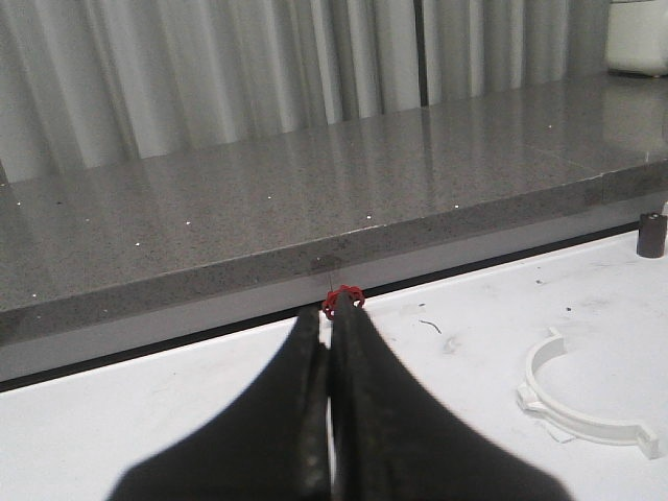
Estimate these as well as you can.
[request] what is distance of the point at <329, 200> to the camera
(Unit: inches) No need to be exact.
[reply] 28 in from the camera.
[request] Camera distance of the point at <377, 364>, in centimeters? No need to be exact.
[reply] Approximately 9 cm.
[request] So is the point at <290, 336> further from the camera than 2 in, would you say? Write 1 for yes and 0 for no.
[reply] 1
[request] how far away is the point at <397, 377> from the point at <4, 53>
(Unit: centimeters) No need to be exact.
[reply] Around 120 cm, point to point.
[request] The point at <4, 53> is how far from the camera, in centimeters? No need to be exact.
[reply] The point at <4, 53> sits about 101 cm away.
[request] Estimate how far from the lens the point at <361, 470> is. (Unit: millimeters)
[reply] The camera is 68 mm from the point at <361, 470>.
